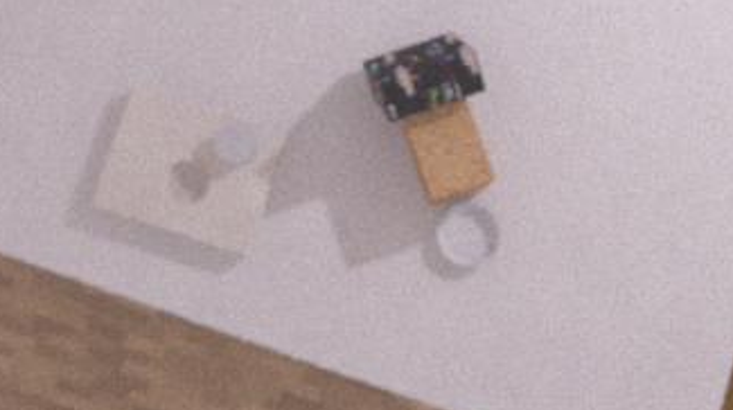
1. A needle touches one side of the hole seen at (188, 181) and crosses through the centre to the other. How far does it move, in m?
0.043 m
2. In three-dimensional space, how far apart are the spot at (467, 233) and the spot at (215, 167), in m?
0.255 m
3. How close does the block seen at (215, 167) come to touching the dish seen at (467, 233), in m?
0.168 m
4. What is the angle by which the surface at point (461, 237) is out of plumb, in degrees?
89 degrees
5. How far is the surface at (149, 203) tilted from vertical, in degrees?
90 degrees
